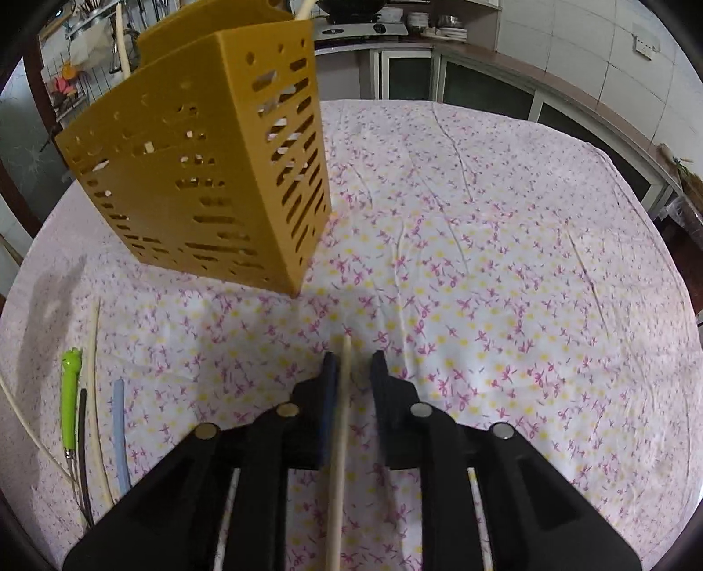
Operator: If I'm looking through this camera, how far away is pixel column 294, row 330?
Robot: roughly 13.6 cm
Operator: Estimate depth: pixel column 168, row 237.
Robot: roughly 12.7 cm
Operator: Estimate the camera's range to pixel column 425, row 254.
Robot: roughly 15.6 cm
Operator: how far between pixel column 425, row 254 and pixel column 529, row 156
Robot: roughly 20.3 cm
